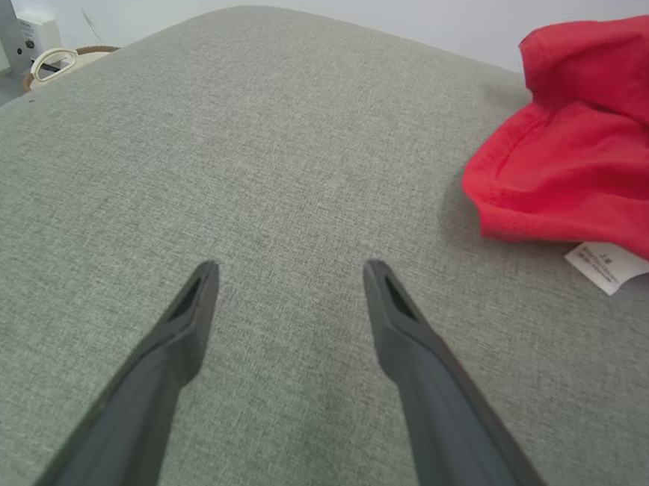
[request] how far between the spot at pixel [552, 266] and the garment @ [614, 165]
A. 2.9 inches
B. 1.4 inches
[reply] A
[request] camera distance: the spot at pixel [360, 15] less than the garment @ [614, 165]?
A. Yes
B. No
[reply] B
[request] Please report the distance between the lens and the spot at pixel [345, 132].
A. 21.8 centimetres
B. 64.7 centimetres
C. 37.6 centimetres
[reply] A
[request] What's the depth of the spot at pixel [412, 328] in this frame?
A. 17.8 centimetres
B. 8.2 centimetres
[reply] B
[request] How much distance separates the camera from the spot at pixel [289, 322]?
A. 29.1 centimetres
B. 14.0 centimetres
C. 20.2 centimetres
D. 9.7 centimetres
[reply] B
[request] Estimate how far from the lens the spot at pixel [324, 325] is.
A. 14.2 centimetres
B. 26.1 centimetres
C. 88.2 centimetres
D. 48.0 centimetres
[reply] A
